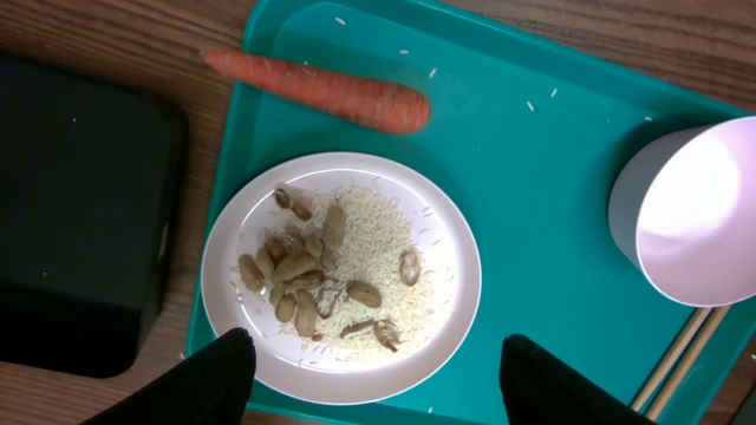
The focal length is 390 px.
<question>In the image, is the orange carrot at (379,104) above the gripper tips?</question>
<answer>yes</answer>
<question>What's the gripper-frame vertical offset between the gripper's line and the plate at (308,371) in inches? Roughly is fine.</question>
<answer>down by 6 inches</answer>
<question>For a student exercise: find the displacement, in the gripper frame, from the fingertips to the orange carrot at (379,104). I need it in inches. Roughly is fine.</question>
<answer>right by 0 inches, up by 1 inch, forward by 6 inches</answer>
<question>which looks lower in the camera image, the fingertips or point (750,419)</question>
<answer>point (750,419)</answer>
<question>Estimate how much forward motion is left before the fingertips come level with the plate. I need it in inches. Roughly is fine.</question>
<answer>roughly 5 inches</answer>
